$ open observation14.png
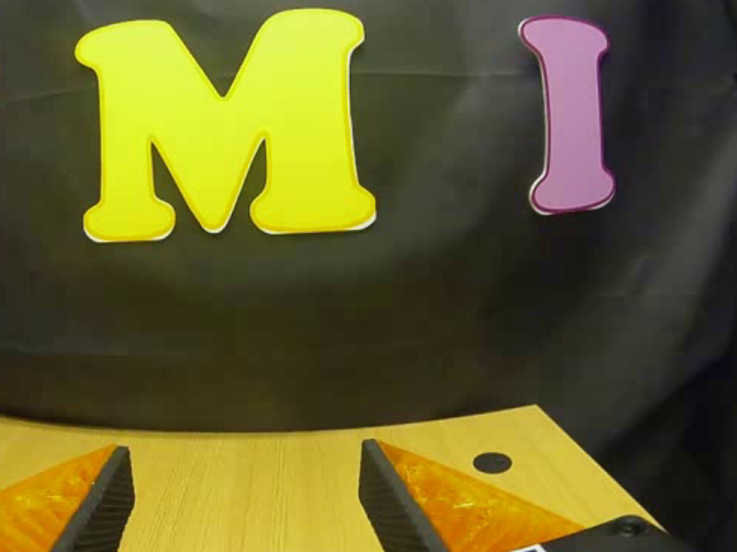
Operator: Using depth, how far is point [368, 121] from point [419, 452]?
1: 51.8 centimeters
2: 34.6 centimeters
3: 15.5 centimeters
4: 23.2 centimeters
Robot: 1: 51.8 centimeters
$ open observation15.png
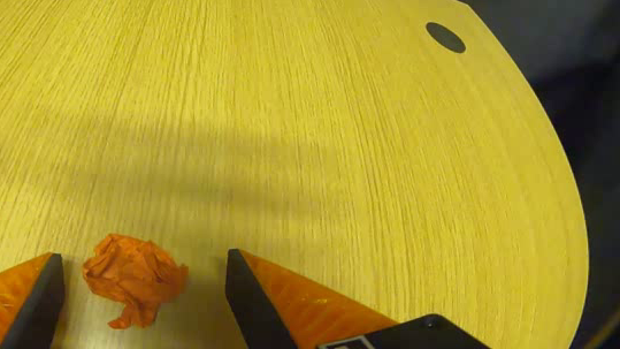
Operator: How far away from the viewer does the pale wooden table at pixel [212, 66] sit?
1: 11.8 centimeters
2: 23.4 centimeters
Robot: 2: 23.4 centimeters
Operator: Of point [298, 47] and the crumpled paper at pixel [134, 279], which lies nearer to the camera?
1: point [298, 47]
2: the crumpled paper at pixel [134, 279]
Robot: 2: the crumpled paper at pixel [134, 279]
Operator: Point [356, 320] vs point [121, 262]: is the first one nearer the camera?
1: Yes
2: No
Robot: 1: Yes
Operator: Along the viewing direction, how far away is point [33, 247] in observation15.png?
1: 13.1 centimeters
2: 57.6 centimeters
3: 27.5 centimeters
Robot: 1: 13.1 centimeters
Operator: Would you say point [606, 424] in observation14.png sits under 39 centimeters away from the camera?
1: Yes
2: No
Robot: 2: No
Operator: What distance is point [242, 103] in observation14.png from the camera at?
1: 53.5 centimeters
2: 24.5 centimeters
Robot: 1: 53.5 centimeters
